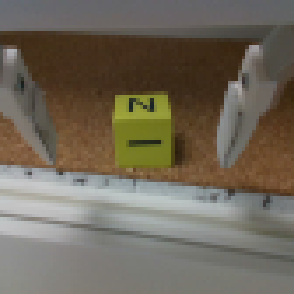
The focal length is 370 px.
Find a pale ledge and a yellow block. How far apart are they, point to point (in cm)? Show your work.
Pale ledge: pixel (148, 183), depth ≈ 21.9 cm
Yellow block: pixel (145, 131), depth ≈ 21.1 cm
Gap across the image ≈ 3.1 cm
Depth gap = 21.9 - 21.1 = 0.8 cm
Distance = sqrt(gap across the image^2 + depth gap^2) = sqrt(3.1^2 + 0.8^2) = 3.2 cm
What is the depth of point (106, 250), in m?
0.191
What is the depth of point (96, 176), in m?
0.225
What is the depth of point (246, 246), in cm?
18.9
